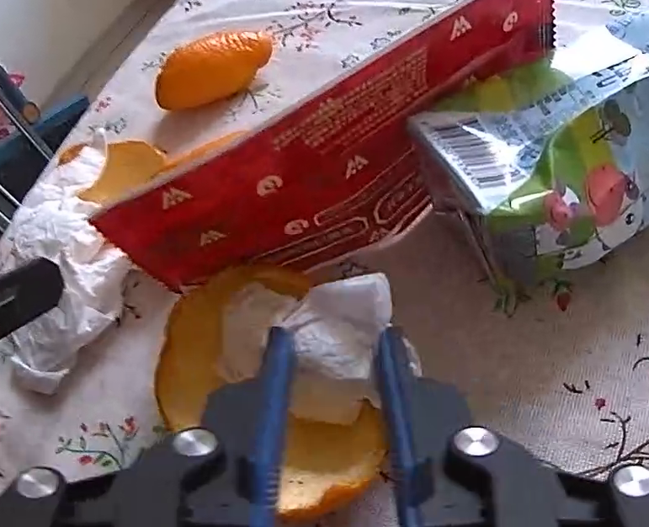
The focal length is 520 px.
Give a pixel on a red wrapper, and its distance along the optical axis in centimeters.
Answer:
(337, 144), 13.2 centimeters

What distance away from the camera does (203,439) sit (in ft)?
0.266

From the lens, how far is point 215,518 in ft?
0.226

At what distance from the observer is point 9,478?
0.536 feet

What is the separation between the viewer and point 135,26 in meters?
1.270

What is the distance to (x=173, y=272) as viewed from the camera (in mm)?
145

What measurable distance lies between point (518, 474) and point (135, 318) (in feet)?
0.507

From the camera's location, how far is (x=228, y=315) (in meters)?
0.144

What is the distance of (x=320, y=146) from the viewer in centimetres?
13.0

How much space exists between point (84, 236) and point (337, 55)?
14.2cm

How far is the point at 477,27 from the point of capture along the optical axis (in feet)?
0.429

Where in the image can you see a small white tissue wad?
(337, 321)

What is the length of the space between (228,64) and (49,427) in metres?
0.178

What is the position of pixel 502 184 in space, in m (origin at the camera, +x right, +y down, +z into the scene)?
(0.043, -0.019, 0.120)

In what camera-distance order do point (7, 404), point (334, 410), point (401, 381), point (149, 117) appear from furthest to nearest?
point (149, 117), point (7, 404), point (334, 410), point (401, 381)

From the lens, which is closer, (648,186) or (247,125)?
(648,186)

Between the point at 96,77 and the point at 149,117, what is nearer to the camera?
the point at 149,117

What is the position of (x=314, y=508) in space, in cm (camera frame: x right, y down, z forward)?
(-0.3, 5.7, 11.0)

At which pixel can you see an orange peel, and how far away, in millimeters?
(311, 464), 118 millimeters

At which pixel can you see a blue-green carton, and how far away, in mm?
(606, 144), 122 mm
